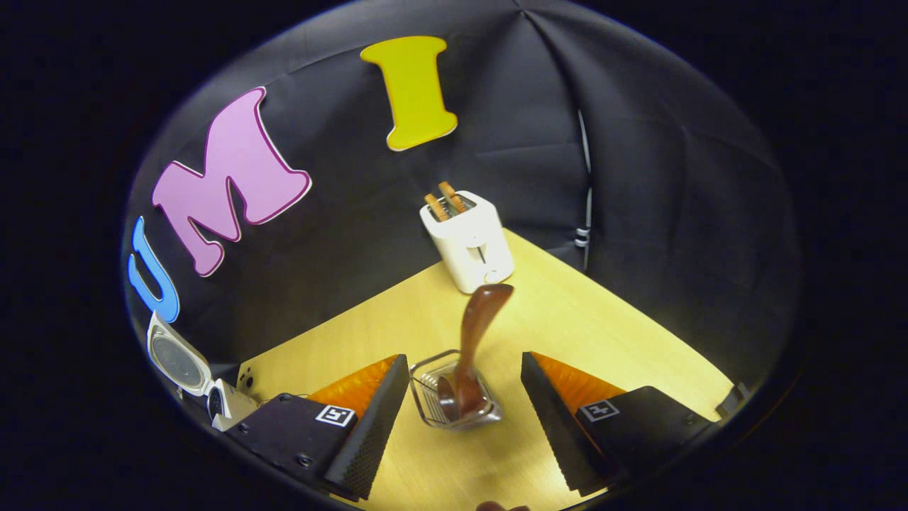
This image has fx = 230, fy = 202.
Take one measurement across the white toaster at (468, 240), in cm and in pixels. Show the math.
Real size ≈ 12.0 cm
Opposite edges: (440, 254), (502, 226)
Size in the image = √((502 - 440)² + (254 - 226)²) = 68 px
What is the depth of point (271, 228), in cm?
32.3
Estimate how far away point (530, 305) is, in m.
0.37
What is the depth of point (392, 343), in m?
0.40
